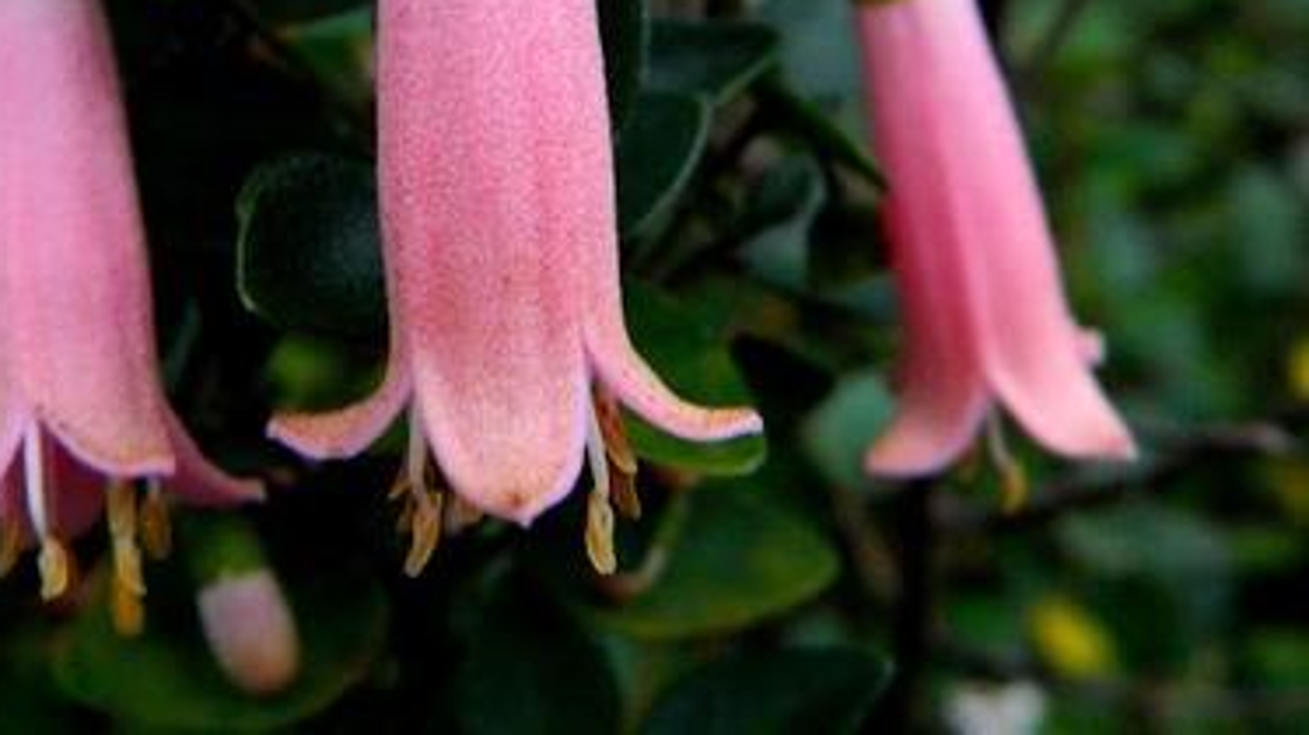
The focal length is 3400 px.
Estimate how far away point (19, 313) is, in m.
0.129
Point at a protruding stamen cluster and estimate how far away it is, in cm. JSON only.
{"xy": [57, 554], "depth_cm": 12.6}
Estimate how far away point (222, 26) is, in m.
0.140
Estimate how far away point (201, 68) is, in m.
0.139
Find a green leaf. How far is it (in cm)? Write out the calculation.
Position in the image: (190, 670)
Edge pixels: (57, 684), (386, 621)
Size in the image = sqrt((386 - 57)^2 + (684 - 621)^2) = 335 px
Actual size: about 1.4 cm
Depth = focal length * actual size / size in the image = 3400 * 1.4 / 335 = 14.2 cm
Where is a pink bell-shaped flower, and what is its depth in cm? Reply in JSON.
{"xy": [495, 141], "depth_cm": 11.8}
